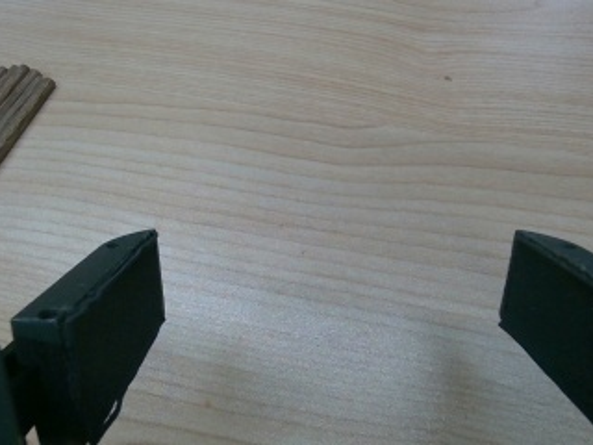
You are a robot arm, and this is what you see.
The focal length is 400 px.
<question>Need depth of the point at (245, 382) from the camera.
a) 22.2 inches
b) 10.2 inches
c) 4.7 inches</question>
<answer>c</answer>
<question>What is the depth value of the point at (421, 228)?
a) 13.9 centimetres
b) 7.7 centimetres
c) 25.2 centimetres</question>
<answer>a</answer>
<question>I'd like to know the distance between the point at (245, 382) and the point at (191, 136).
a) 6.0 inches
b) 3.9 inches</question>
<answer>b</answer>
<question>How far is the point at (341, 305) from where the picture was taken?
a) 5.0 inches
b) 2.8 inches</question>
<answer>a</answer>
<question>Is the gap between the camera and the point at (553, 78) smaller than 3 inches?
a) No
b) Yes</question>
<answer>a</answer>
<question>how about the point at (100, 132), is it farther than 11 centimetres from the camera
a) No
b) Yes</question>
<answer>b</answer>
